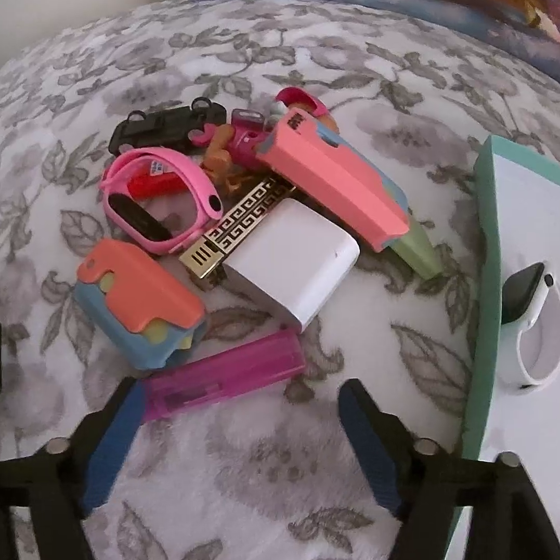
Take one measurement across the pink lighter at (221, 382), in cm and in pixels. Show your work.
Actual size ≈ 1.9 cm
Edge pixels: (212, 356), (227, 398)
Size in pixels = √((227 − 212)² + (398 − 356)²) = 45 px
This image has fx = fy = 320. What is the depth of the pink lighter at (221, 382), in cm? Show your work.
Distance = focal length × actual size ÷ size in pixels = 320 × 1.9 ÷ 45 = 13.5 cm
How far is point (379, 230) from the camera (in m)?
0.120
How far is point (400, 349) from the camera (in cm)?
12.9
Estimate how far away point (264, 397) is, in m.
0.133
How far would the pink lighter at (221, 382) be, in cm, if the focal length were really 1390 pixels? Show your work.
Distance = focal length × actual size ÷ size in pixels = 1390 × 1.9 ÷ 45 = 58.7 cm
